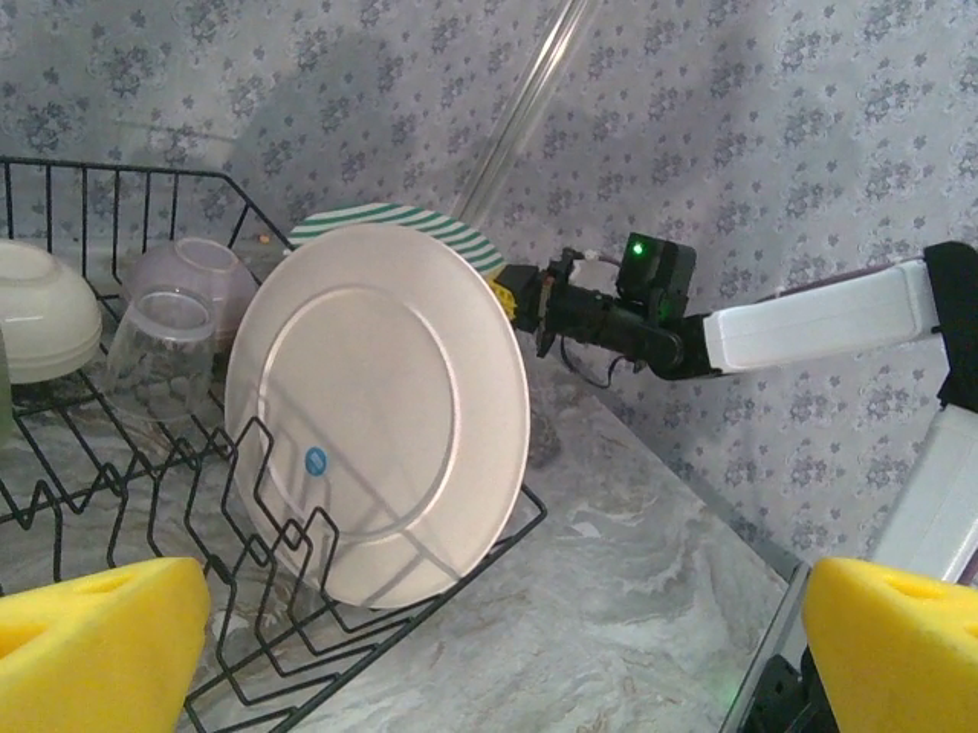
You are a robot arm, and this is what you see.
> To reach the rack at pixel <103, 492>, does the white plate at pixel <378, 362> need to go left or right, judging by the image? Return JSON.
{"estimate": "left"}
> in the photo, does the white plate at pixel <378, 362> have to go down or up to get to the rack at pixel <103, 492>? Return JSON.
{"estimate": "down"}
